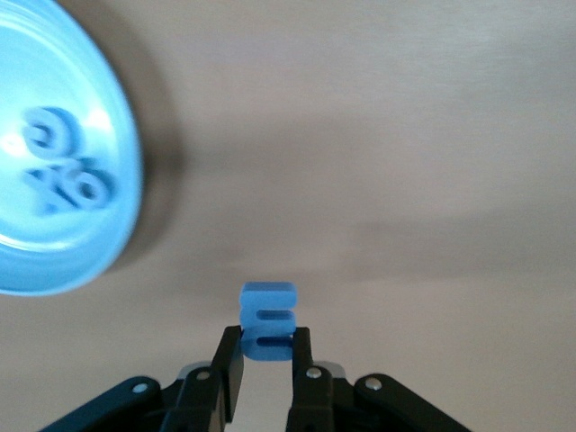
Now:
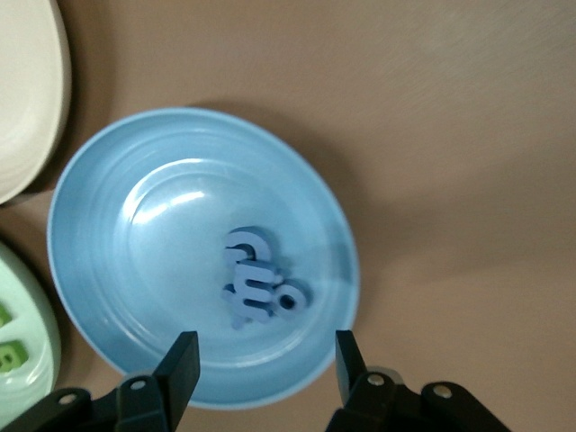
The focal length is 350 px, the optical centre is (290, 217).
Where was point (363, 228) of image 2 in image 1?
[163, 127]
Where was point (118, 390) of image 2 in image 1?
on the gripper
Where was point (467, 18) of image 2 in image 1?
out of view
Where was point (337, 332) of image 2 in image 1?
on the gripper
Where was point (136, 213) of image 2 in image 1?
out of view
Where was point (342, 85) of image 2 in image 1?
out of view
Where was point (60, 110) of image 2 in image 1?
out of view
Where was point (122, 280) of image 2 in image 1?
out of view
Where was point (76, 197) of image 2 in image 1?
out of view
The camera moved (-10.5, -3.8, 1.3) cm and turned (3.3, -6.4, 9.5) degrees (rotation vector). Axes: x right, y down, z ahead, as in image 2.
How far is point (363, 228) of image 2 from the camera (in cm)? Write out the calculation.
Same point in image 1: (163, 127)
Lens distortion: small
With the camera's turn undone = (163, 127) rotated by (-3.3, 6.4, -9.5) degrees = (196, 169)
Parallax in x = 196 - 363 = -167 px
Pixels from centre = 196 - 290 = -94 px
Depth = (focal length · move right - pixels from centre · move ahead) / parallax = (350 · (-10.5) - (-94) · 1.3) / (-167) = (-3675 - (-122.2)) / (-167) = -3552.8 / (-167) = 21.3 cm
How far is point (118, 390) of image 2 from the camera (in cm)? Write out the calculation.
Same point in image 1: it moves with the camera, so can't triangulate
Estimated depth ≈ 10.9 cm
